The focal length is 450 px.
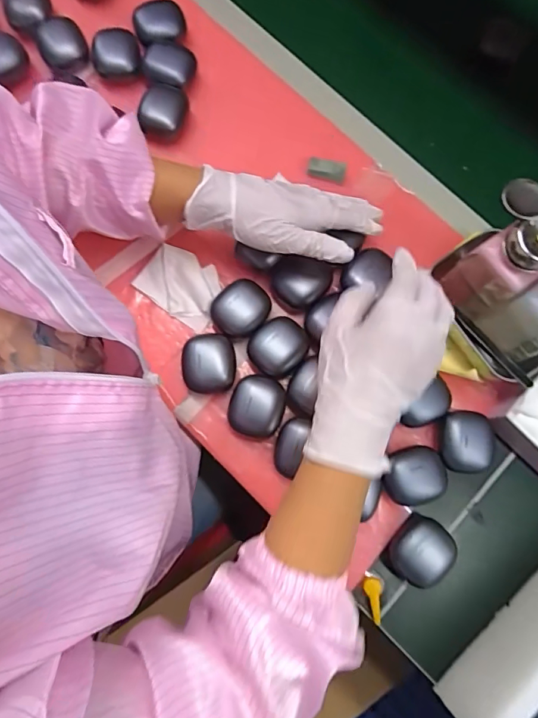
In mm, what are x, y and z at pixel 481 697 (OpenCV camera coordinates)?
(169, 268, 356)

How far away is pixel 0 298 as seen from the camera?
23.2 cm

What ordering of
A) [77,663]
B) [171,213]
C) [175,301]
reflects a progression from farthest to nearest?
[175,301], [171,213], [77,663]

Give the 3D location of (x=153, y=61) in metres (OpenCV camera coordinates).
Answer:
(-0.129, -0.330, 0.497)

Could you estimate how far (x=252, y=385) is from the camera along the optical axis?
42.3 cm

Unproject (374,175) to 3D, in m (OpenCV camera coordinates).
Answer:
(0.118, -0.204, 0.501)

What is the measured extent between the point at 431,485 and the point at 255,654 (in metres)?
0.221

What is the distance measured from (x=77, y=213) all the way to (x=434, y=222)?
358mm

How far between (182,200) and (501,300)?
29.1cm

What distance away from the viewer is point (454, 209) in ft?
1.692

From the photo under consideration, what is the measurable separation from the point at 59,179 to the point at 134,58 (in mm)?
238

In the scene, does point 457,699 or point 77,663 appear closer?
point 77,663

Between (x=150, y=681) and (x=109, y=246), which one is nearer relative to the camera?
(x=150, y=681)

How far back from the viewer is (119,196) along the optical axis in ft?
1.186

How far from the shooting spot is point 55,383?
0.237 metres

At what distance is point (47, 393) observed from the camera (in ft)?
0.765

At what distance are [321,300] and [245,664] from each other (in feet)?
1.004

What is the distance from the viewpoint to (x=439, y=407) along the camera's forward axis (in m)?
0.436

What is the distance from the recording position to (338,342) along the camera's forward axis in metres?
0.316

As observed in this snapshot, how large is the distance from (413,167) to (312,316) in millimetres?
231

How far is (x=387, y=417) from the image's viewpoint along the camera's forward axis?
0.306 metres

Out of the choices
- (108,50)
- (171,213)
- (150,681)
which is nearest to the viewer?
(150,681)

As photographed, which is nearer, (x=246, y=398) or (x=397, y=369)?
(x=397, y=369)
